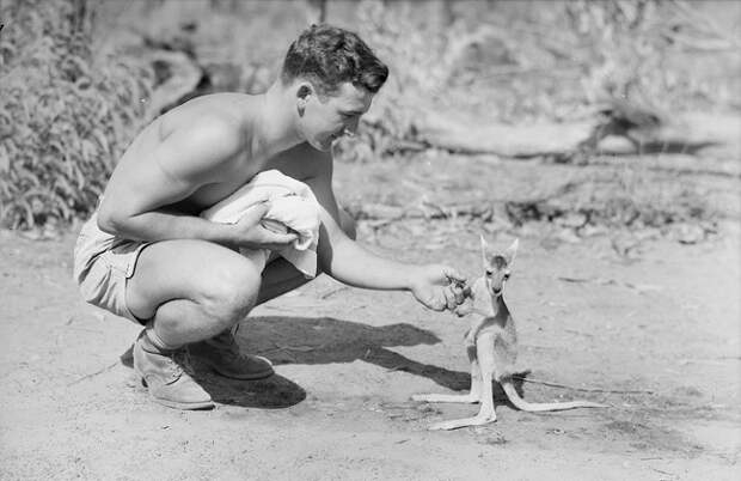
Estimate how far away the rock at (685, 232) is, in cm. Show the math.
Endpoints: (669, 233), (705, 233)
Physical span: about 21.6 cm
Apparent span = 705 - 669 = 36 px
Focal length: about 1090 px
Distance = focal length * physical span / apparent span = 1090 * 21.6 / 36 = 654.0 cm
